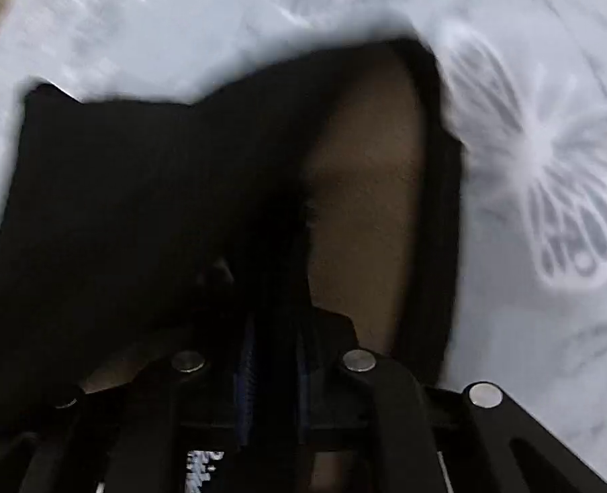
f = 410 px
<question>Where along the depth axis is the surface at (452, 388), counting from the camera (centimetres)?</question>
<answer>13.1 cm</answer>
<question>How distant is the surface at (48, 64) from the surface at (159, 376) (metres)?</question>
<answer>0.464 m</answer>
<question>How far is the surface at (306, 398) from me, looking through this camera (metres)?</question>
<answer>0.079 m</answer>
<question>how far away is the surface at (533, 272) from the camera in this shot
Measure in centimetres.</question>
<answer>12.5 cm</answer>
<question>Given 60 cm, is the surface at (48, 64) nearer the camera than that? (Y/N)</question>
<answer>Y</answer>
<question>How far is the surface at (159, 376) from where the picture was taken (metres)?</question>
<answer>0.077 m</answer>
